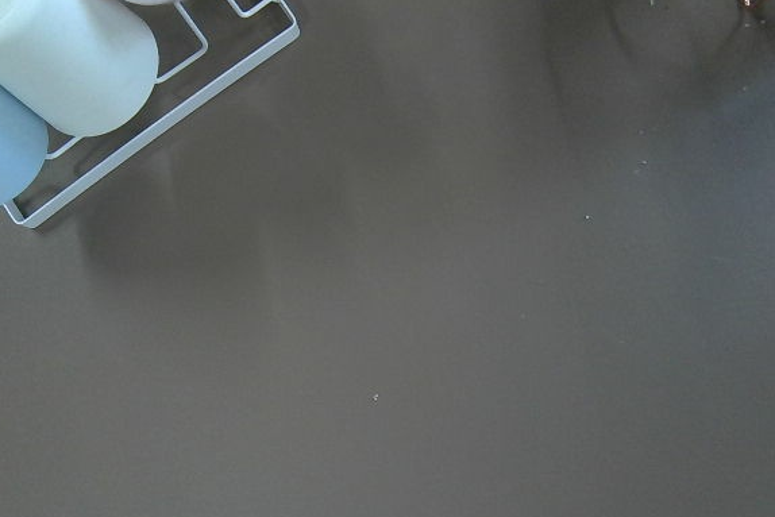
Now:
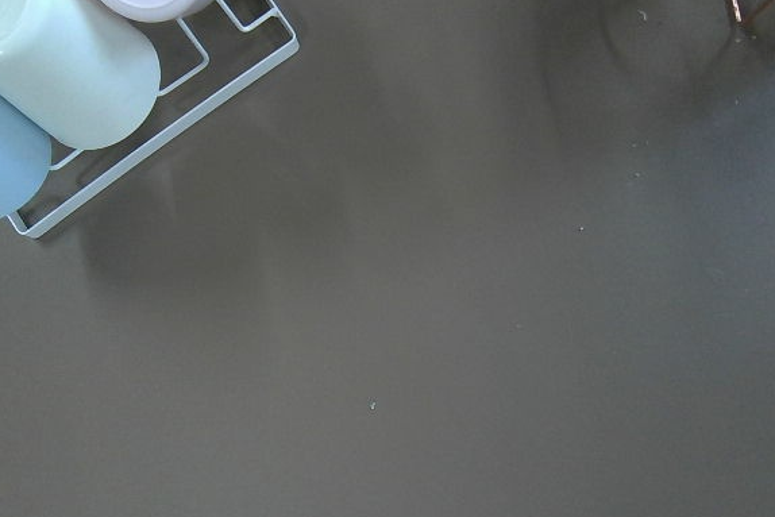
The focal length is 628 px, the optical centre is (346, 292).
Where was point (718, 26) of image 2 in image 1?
[727, 11]
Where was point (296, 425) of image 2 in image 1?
[297, 417]
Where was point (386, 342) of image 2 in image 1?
[389, 333]
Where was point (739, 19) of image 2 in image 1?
[747, 3]
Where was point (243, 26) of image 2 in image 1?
[243, 11]
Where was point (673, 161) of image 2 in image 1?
[680, 148]
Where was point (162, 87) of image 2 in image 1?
[160, 73]
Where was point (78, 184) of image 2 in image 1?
[76, 172]
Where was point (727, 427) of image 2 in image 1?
[734, 418]
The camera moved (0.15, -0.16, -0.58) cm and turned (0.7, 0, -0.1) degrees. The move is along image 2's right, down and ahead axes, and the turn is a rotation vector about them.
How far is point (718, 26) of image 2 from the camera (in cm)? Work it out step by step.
In image 1: (727, 11)
Lens distortion: small
Without the rotation = (727, 11) rotated by (-0.7, 0, 0.1) degrees = (725, 21)
Shift in x = 725 - 718 = 7 px, too small to triangulate
Estimated depth ≈ 40.0 cm
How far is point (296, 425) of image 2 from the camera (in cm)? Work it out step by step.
In image 1: (297, 417)
Lens distortion: small
Without the rotation = (297, 417) rotated by (-0.7, 0, 0.1) degrees = (297, 425)
Shift in x = 297 - 296 = 1 px, too small to triangulate
Estimated depth ≈ 40.1 cm
